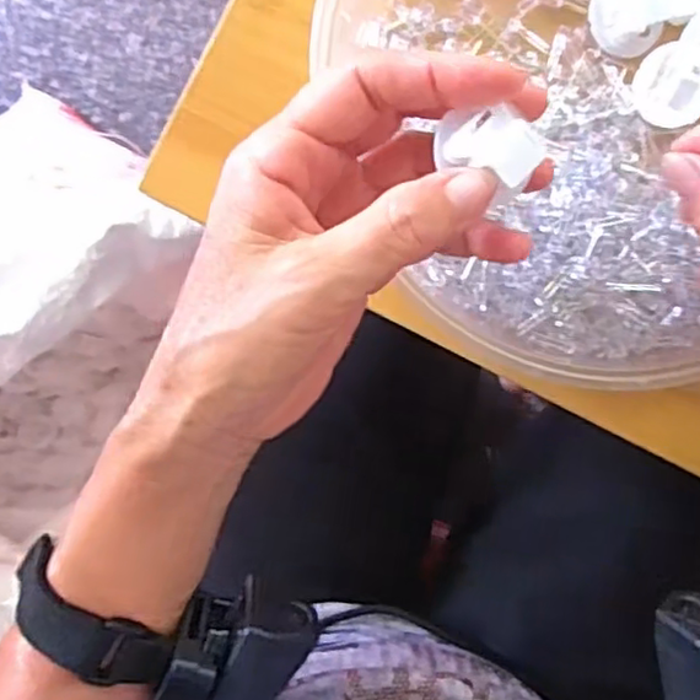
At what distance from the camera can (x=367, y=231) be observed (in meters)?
0.211

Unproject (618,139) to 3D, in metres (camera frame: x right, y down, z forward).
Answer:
(0.111, -0.087, 0.303)

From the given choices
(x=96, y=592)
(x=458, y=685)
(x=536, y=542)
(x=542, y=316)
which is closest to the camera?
(x=96, y=592)

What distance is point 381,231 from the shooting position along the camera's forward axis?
209 millimetres

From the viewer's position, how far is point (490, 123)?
220 millimetres

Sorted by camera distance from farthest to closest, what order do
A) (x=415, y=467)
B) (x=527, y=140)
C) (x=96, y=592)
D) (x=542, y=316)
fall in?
(x=415, y=467) → (x=542, y=316) → (x=96, y=592) → (x=527, y=140)

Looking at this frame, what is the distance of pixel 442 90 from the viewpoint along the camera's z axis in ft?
0.707

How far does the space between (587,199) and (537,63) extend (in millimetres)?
63

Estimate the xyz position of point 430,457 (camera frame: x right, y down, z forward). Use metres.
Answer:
(0.054, 0.070, 0.486)

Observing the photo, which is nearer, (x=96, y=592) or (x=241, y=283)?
(x=241, y=283)

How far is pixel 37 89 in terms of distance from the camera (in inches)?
33.13

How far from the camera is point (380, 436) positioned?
465 millimetres

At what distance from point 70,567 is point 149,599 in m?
0.028

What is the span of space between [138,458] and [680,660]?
0.682ft

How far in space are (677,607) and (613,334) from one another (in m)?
0.108

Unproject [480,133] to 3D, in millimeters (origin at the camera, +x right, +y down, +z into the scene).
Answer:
(39, -63, 219)

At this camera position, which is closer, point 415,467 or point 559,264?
point 559,264

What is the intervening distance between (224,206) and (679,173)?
0.153 metres

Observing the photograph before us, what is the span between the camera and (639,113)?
30.4cm

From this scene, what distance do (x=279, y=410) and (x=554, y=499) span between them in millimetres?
245

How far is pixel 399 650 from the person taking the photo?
377 millimetres

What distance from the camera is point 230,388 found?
22.5cm

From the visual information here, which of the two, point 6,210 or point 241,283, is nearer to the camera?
point 241,283
